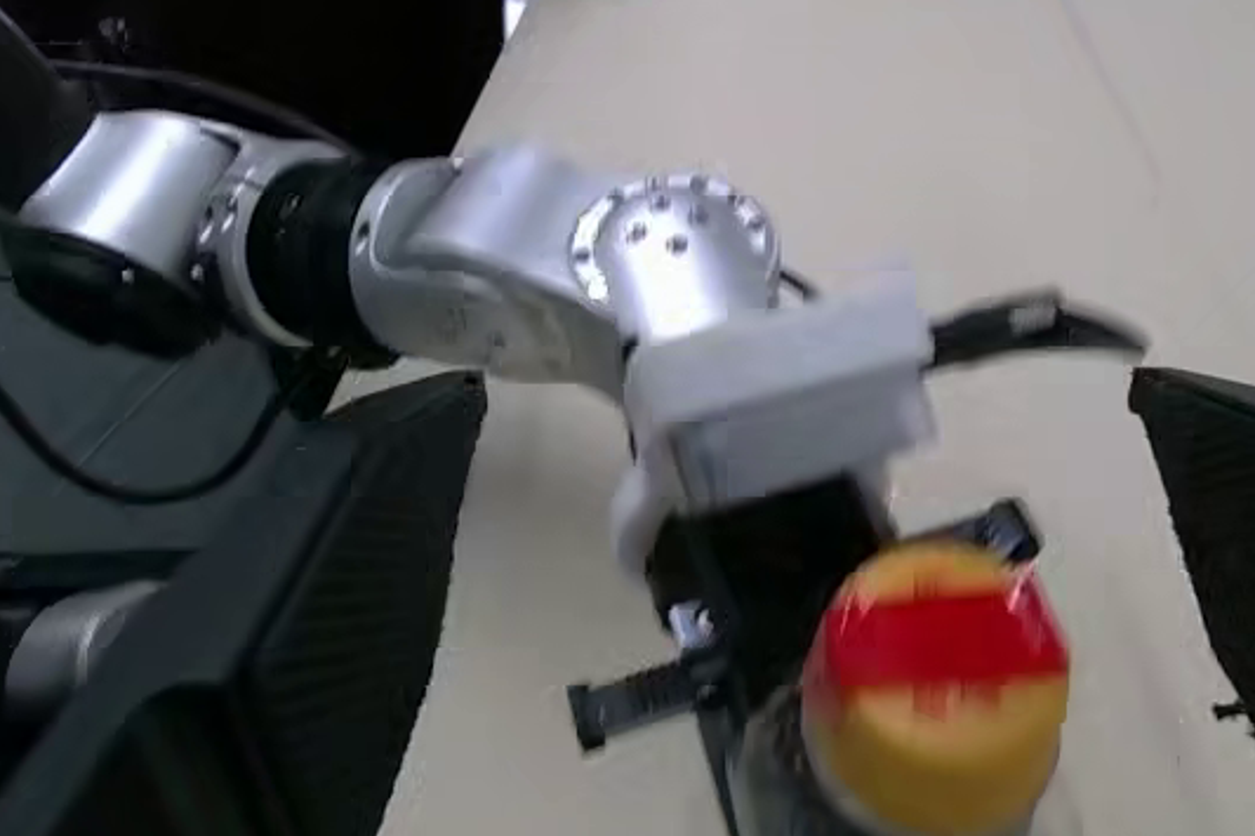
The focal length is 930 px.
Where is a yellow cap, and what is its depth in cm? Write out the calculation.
Pixel: (933, 707)
Edge pixels: (813, 651), (1060, 727)
Size in the image = √((1060 − 813)² + (727 − 651)²) = 258 px
Actual size ≈ 3.2 cm
Distance = focal length × actual size ÷ size in the image = 930 × 3.2 ÷ 258 = 11.5 cm
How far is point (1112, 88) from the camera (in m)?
0.546
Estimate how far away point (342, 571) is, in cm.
6.7
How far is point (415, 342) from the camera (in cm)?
26.9
